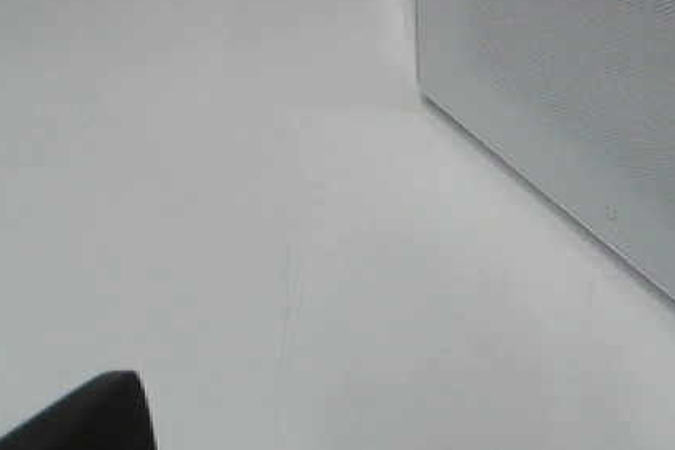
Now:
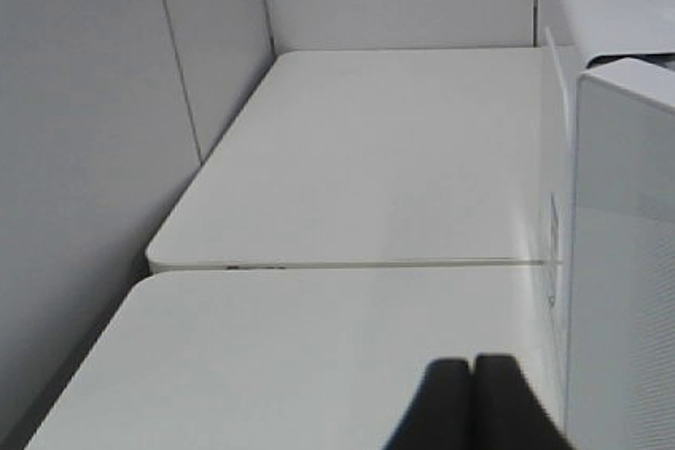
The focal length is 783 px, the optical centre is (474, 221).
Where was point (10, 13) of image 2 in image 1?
out of view
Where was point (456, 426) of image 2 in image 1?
on the gripper
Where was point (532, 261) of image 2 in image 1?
out of view
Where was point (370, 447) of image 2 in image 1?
[249, 89]
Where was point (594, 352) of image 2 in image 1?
out of view
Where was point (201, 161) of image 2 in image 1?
out of view
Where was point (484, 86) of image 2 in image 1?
out of view
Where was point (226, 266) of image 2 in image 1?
out of view
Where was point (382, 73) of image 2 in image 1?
out of view
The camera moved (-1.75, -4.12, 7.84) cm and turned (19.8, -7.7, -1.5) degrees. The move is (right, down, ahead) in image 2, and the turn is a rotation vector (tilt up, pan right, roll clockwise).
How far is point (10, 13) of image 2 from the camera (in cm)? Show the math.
Same point in image 1: out of view, so can't triangulate
Depth ≈ 55.7 cm
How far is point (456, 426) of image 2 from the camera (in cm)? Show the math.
Same point in image 1: it moves with the camera, so can't triangulate
Depth ≈ 9.5 cm
